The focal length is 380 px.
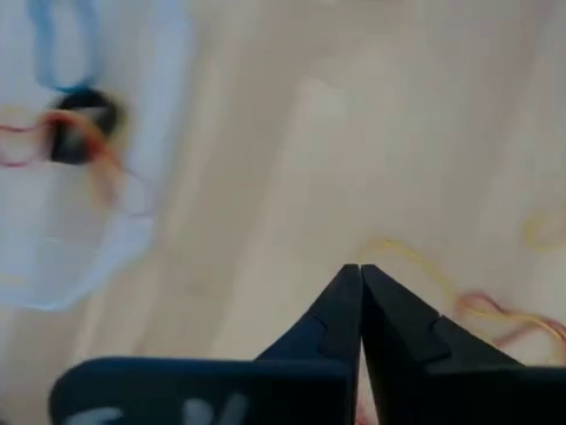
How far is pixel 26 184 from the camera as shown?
274mm

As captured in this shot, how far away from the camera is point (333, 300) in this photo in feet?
0.26

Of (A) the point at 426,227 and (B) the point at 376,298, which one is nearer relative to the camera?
(B) the point at 376,298

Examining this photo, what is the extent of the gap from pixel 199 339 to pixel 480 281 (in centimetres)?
19.7

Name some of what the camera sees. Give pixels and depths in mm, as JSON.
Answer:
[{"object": "bin", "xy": [38, 154], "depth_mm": 272}]

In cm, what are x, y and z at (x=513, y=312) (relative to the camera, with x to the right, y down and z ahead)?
(15.7, 6.8, 24.7)

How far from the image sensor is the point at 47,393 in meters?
0.28

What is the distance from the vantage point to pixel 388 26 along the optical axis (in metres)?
0.24

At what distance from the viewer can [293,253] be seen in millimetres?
260

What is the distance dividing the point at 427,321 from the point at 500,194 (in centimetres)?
21.4

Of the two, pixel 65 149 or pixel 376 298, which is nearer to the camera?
pixel 376 298

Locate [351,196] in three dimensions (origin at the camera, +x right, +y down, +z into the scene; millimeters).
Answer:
(47, -11, 254)

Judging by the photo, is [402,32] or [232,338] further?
[232,338]

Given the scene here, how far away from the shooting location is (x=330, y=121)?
0.25 meters

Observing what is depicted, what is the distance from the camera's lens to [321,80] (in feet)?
0.82

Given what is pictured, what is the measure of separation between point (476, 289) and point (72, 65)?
12.25 inches

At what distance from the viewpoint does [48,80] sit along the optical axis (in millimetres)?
268

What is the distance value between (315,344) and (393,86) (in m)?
0.22
